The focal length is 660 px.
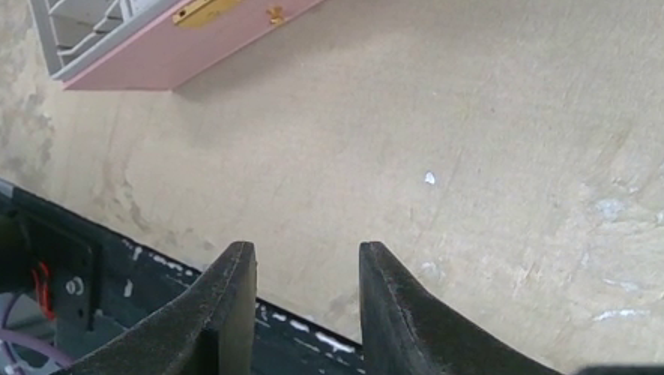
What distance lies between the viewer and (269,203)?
377 millimetres

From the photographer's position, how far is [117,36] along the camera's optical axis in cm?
31.2

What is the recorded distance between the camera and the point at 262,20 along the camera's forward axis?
1.105 feet

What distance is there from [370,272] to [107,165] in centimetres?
38.3

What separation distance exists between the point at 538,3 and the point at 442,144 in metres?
0.075

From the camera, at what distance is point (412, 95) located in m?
0.315

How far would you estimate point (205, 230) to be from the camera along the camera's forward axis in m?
0.411

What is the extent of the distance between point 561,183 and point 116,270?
321mm

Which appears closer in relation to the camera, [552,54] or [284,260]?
[552,54]

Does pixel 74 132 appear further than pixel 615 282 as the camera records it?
Yes

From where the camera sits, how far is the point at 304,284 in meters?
0.368

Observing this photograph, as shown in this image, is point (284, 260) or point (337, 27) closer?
point (337, 27)

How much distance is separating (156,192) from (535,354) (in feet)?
0.863

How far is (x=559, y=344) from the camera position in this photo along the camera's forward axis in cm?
28.5

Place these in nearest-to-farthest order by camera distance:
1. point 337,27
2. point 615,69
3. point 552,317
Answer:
point 615,69 < point 552,317 < point 337,27

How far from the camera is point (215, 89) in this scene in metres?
0.393

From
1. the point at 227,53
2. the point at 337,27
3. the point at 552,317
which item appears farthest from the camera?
the point at 227,53

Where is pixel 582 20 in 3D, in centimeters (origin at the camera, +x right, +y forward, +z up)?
(10.1, 26.6, 6.8)

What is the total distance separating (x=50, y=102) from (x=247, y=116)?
212 mm

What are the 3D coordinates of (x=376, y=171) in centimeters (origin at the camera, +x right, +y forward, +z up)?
(2.2, 33.1, 0.8)

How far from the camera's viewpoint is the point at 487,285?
0.302m

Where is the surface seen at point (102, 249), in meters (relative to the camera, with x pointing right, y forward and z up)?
(-0.169, 0.474, -0.046)

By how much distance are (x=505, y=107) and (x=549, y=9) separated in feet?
0.144
